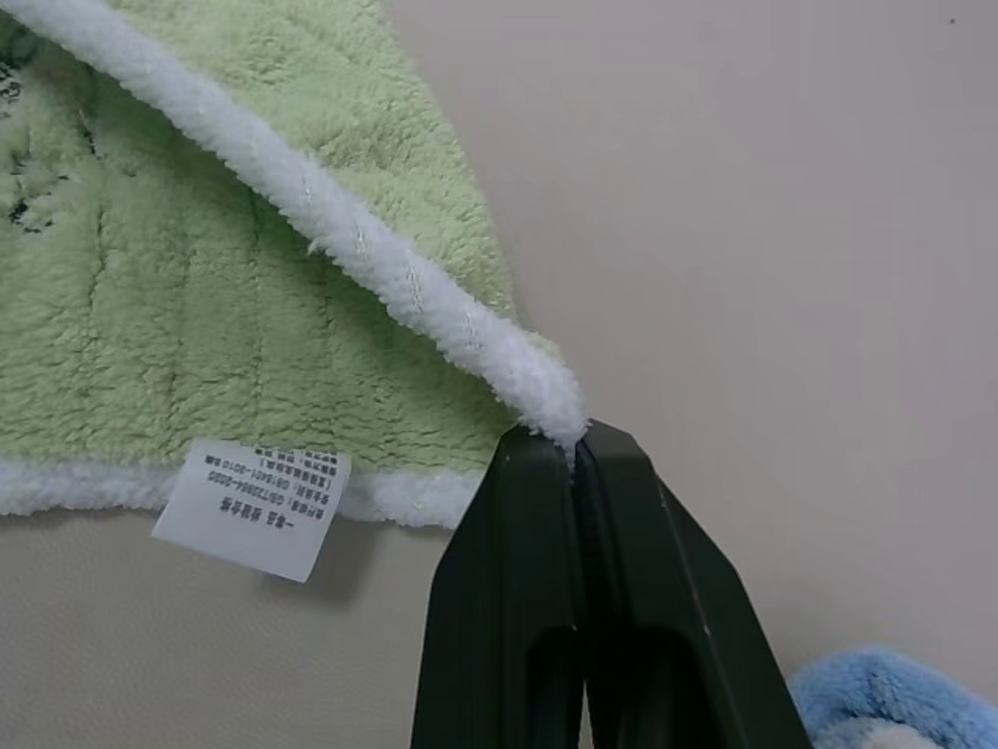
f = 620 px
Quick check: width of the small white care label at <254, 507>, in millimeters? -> About 24 millimeters across.
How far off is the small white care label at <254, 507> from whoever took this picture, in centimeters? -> Close to 9.6 centimeters.
